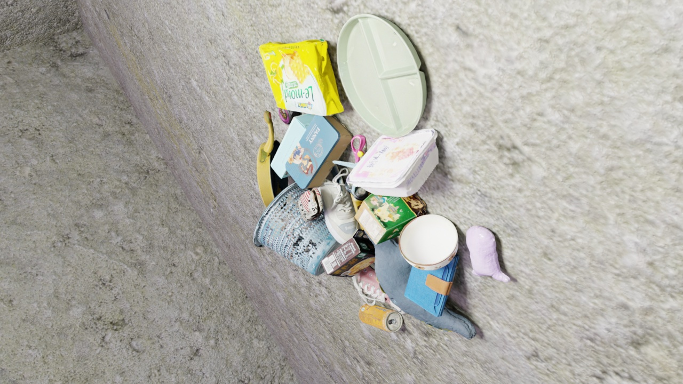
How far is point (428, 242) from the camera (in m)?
0.922
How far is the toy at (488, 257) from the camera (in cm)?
87.7
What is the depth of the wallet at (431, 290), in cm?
100.8
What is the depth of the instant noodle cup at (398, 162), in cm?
90.6
